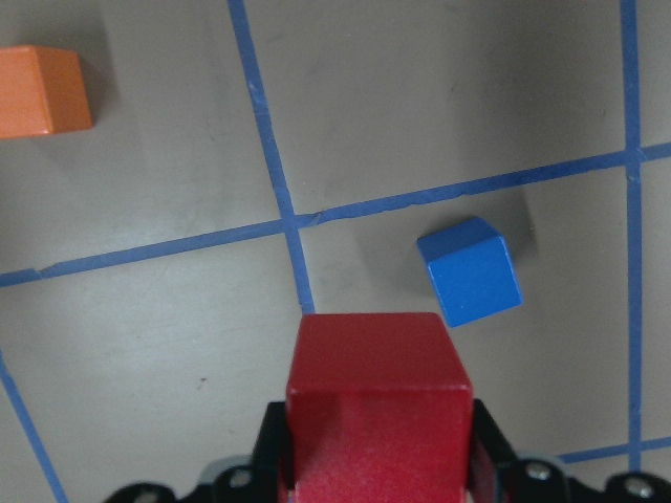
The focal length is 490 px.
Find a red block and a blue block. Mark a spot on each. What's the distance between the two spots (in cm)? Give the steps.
Red block: at (381, 392), depth: about 13.1 cm
Blue block: at (467, 257), depth: about 29.7 cm
Gap across the image: about 7.5 cm
Depth gap = 29.7 - 13.1 = 16.6 cm
Distance = sqrt(gap across the image^2 + depth gap^2) = sqrt(7.5^2 + 16.6^2) = 18.2 cm
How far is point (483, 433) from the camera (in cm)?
13.2
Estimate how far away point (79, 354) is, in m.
0.375
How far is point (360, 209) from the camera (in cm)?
33.9
